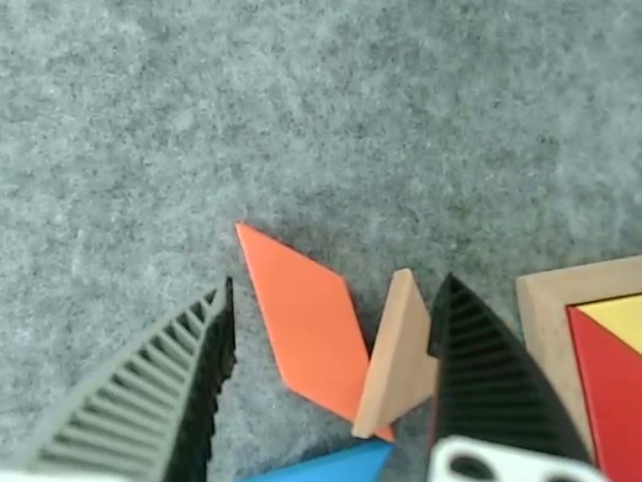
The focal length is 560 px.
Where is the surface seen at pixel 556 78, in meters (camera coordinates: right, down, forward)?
(0.074, -0.051, 0.179)

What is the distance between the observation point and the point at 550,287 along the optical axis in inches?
6.54

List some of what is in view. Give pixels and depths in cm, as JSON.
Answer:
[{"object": "tray", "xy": [547, 310], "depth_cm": 16.4}, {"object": "orange parallelogram", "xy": [301, 314], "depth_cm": 15.7}, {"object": "tan triangle", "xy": [399, 358], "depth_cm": 15.6}]

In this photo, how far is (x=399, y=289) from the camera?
0.16m

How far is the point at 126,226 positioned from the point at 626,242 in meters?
0.15

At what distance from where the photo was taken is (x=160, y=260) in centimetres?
16.4

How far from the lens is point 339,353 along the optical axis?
0.16 metres

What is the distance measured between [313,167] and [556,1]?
9.5cm

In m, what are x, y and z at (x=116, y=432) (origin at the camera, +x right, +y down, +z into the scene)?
(-0.030, 0.028, 0.083)

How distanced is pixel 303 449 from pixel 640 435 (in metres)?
0.09

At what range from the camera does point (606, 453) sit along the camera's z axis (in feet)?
0.53

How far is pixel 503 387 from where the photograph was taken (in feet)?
0.31

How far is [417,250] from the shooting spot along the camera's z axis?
17.0cm

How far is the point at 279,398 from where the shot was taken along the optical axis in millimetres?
163

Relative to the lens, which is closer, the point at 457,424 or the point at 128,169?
the point at 457,424

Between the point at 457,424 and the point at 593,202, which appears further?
the point at 593,202

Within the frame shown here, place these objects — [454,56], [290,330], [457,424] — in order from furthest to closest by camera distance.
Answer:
[454,56], [290,330], [457,424]

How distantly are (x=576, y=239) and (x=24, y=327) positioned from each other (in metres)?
0.17
